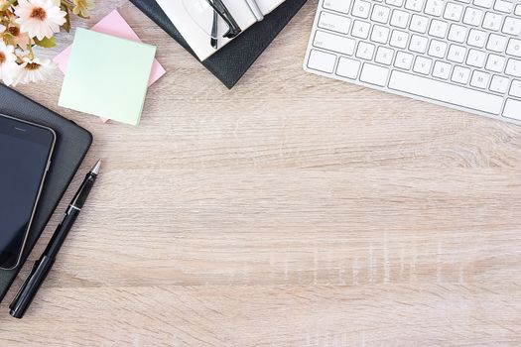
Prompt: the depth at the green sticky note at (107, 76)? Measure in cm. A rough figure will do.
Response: Somewhere near 93 centimeters.

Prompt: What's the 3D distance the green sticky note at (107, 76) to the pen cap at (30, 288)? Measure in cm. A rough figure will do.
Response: Roughly 22 centimeters.

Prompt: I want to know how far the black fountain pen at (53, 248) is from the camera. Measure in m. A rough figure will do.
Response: Somewhere near 0.94 meters.

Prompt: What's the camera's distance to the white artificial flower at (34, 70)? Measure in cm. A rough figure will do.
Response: 87 centimeters, roughly.

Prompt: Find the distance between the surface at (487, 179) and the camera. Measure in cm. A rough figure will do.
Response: Close to 95 centimeters.

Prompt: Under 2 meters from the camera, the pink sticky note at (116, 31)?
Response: yes

